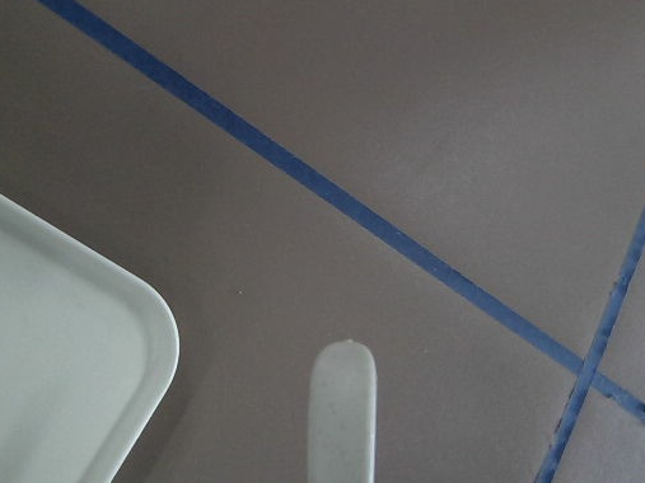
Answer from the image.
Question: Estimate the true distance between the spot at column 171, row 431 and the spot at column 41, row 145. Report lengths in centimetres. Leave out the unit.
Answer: 13.5

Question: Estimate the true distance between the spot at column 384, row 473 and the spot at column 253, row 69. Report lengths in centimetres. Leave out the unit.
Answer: 20.7

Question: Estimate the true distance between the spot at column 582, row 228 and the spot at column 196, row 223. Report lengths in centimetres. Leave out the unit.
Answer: 22.4

